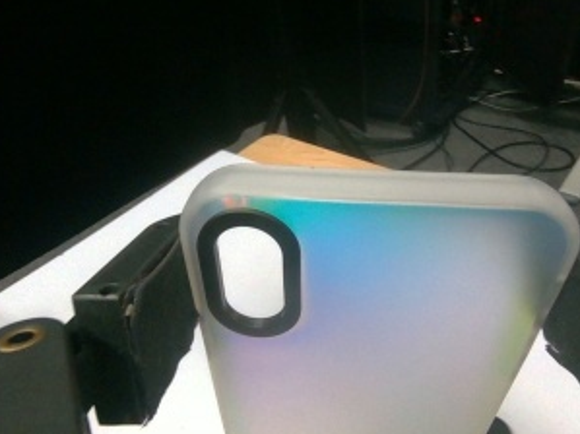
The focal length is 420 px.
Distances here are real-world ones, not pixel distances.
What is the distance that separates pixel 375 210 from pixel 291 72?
153.0 cm

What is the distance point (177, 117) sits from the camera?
1.309m

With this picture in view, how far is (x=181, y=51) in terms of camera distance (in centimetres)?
125.8

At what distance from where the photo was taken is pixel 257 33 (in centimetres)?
146.6

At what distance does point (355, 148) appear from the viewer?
5.177 ft

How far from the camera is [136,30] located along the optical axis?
1126 millimetres

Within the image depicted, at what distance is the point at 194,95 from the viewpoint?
1.345 m

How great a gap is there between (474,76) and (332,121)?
29.12 inches

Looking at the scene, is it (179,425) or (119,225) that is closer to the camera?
(179,425)

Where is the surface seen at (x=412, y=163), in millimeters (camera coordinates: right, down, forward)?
(473, -206, 1594)

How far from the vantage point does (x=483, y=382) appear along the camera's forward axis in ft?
0.282

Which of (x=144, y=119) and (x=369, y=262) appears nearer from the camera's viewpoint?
(x=369, y=262)

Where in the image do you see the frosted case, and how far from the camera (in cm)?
(377, 322), 7.9 cm

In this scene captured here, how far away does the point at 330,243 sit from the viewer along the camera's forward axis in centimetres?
7.1

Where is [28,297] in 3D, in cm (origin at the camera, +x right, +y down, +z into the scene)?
(-26.7, 8.2, 45.0)

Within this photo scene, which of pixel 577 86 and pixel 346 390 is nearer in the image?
pixel 346 390

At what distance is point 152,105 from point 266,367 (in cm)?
124.9

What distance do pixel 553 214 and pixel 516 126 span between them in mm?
1853
